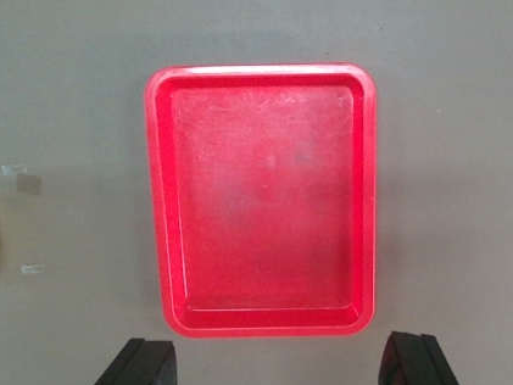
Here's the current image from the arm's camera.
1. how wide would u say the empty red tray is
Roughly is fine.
10 in
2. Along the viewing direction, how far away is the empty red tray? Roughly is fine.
23 in
